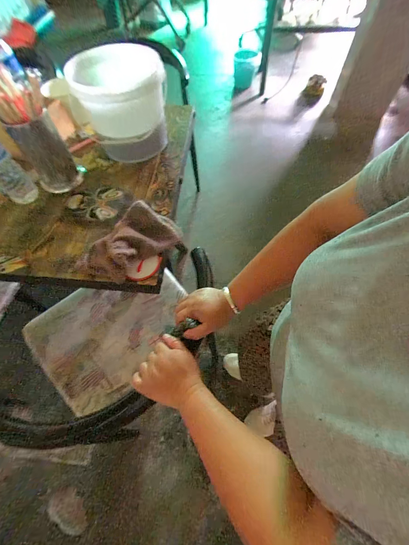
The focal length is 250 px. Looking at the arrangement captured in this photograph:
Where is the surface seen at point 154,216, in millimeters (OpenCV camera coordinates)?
(-118, -132, 576)

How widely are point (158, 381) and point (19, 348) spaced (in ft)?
2.696

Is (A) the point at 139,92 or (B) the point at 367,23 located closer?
(A) the point at 139,92

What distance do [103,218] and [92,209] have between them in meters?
0.048

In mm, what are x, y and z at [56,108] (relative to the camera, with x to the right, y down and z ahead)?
(-468, -518, 775)

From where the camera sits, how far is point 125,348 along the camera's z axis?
0.742m

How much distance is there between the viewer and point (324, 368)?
0.618 feet

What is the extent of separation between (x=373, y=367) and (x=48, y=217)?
0.730 meters

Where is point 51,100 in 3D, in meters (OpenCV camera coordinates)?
(-0.472, -0.530, 0.756)

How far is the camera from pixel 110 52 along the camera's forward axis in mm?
627

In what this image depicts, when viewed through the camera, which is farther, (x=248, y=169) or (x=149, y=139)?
(x=248, y=169)

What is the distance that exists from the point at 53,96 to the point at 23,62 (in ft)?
2.603

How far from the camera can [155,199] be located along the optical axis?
638 millimetres

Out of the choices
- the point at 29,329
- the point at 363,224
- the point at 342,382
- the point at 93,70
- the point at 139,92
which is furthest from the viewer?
the point at 29,329

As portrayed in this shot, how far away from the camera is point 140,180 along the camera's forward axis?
0.682m

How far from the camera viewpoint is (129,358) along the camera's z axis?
2.376 ft

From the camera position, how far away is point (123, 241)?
524 millimetres

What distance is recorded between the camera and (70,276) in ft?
1.745

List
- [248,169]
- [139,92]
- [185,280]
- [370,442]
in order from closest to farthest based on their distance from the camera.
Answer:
[370,442]
[139,92]
[185,280]
[248,169]

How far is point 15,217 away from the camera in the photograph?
2.121 ft

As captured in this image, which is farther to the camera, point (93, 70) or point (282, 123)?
point (282, 123)

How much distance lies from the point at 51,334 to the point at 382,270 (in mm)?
846

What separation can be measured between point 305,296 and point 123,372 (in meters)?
0.628
